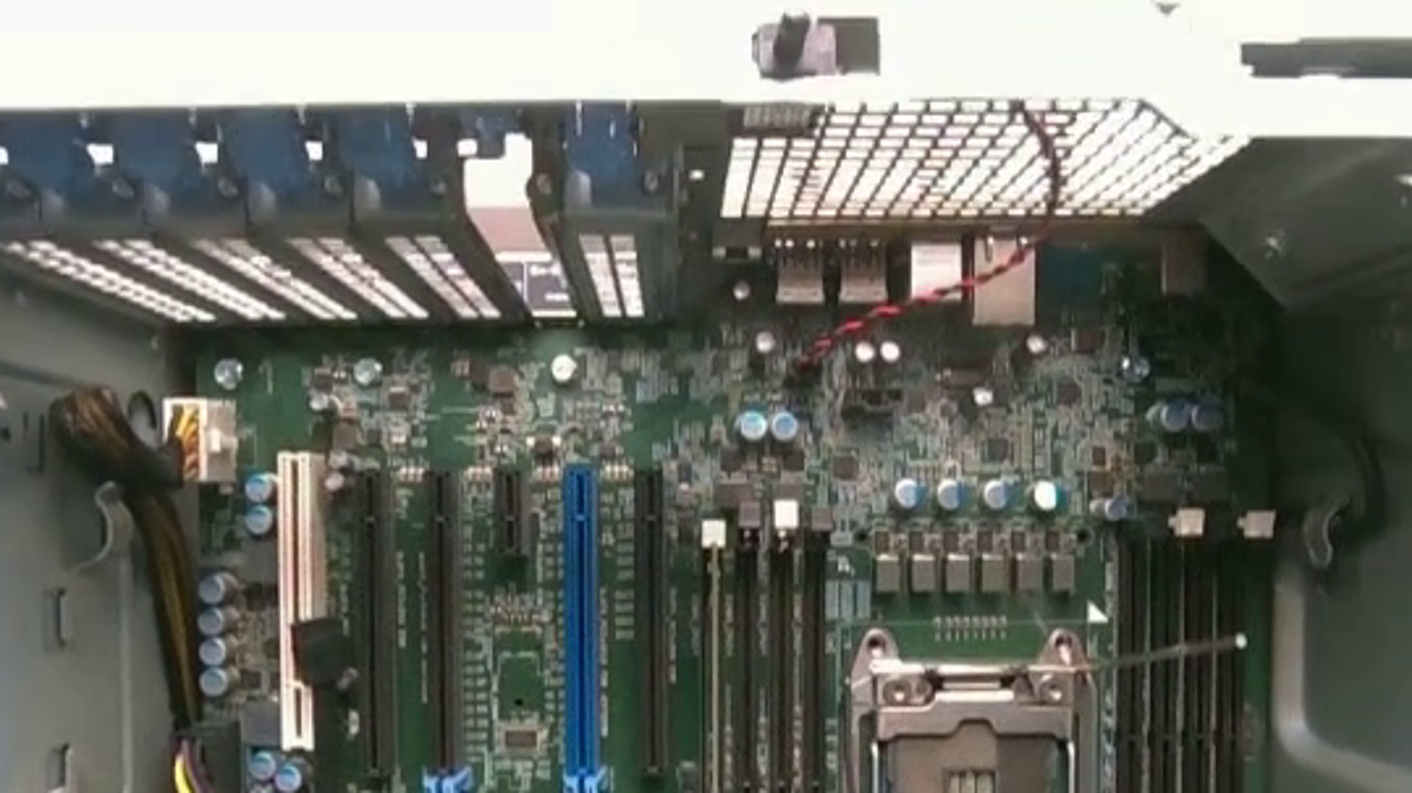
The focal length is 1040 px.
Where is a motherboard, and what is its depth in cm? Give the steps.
Location: (640, 595)
Endpoints: (204, 669), (1264, 615)
Span in the image = sqrt((1264 - 204)**2 + (669 - 615)**2) = 1061 px
Physical span ~ 31.7 cm
Distance from the camera = focal length * physical span / span in the image = 1040 * 31.7 / 1061 = 31.1 cm
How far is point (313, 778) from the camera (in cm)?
29.5
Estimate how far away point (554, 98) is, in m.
0.157
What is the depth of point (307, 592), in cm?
29.4
